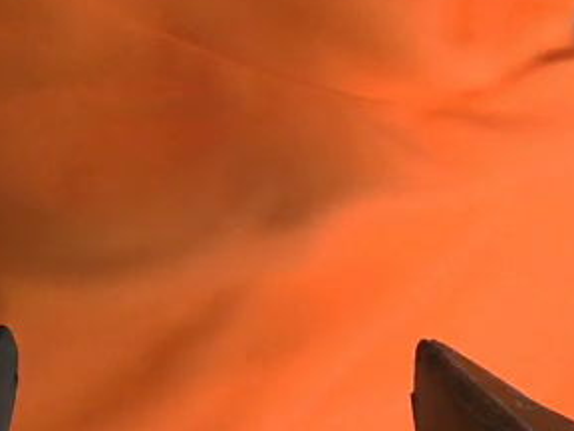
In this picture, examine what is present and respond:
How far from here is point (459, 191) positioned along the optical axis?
243mm

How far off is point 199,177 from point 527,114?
12.0cm

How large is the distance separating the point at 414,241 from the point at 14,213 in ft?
0.43

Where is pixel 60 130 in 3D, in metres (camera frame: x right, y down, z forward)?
(-0.043, -0.016, 0.146)

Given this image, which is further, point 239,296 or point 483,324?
point 483,324

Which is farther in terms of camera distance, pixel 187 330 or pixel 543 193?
pixel 543 193

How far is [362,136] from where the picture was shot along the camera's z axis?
0.661ft

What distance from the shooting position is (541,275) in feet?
1.04

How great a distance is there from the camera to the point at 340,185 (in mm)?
206

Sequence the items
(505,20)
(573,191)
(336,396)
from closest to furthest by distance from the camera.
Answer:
(505,20) < (336,396) < (573,191)

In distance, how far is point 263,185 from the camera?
0.616ft

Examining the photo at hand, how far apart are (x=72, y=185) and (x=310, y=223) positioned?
72 millimetres

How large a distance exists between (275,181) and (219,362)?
5.6 cm

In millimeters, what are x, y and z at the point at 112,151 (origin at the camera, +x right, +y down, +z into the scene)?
(-35, -13, 156)

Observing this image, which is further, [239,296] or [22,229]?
[239,296]

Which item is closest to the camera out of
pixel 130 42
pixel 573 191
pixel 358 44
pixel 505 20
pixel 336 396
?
pixel 130 42

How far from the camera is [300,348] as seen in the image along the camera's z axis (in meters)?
0.23

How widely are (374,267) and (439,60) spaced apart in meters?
0.07

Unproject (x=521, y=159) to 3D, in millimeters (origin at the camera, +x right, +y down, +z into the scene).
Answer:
(75, -18, 256)

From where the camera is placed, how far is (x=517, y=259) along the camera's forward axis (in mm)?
296

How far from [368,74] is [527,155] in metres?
0.09

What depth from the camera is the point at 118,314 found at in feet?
0.59

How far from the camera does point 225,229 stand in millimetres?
188
